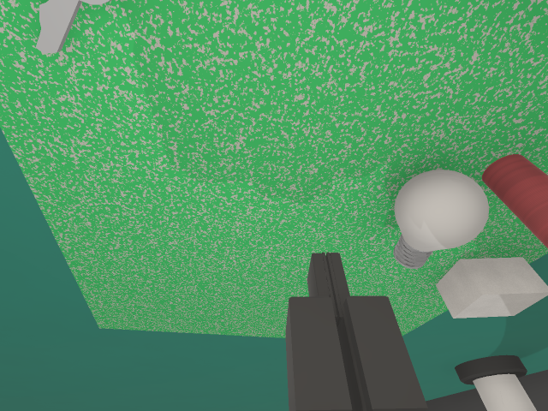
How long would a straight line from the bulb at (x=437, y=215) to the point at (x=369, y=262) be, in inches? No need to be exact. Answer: approx. 3 inches
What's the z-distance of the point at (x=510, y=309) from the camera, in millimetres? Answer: approx. 183 millimetres
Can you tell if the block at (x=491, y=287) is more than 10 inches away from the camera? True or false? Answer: false
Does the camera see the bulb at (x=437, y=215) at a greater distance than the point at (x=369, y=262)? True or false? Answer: false
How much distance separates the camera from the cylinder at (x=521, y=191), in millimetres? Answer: approx. 109 millimetres
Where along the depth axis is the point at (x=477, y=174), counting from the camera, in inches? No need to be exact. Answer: approx. 5 inches
